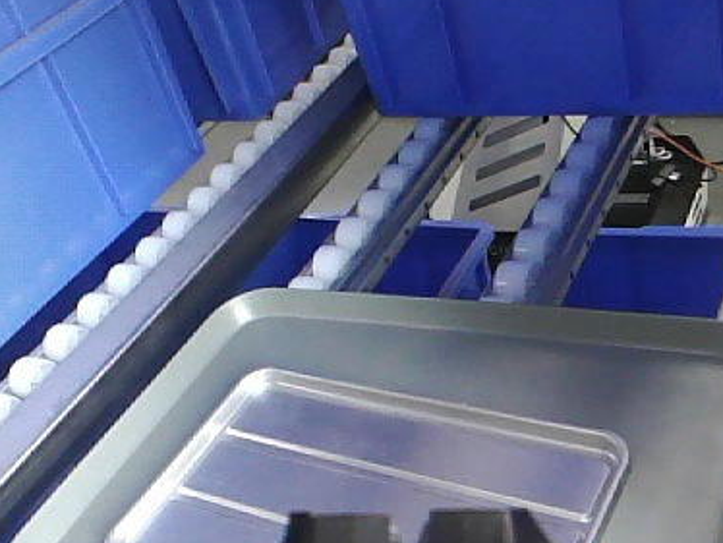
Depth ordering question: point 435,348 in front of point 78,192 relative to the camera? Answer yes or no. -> Yes.
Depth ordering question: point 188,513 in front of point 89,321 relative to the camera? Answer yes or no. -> Yes.
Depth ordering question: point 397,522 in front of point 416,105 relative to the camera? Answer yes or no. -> Yes.
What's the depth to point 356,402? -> I'd say 528mm.
